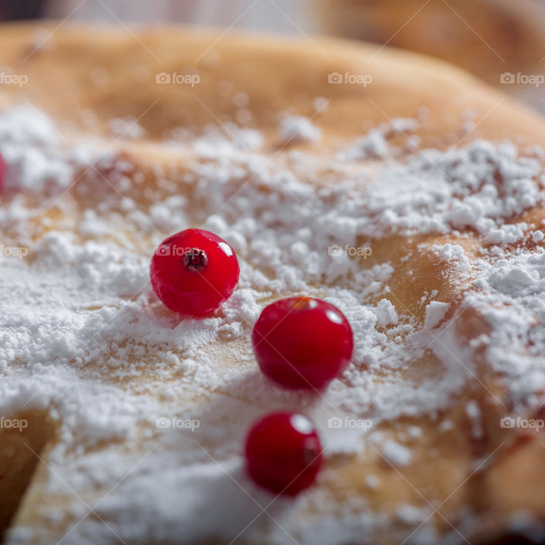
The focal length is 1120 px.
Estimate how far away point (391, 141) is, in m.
0.171
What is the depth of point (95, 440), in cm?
13.4
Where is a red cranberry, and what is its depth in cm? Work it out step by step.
Location: (302, 342)
Opposite edges: (253, 336), (352, 348)
Size in the image = √((352 - 253)² + (348 - 336)²) = 100 px
Actual size ≈ 1.2 cm
Depth = focal length · actual size / size in the image = 1120 · 1.2 / 100 = 13.4 cm
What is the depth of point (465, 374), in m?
0.133
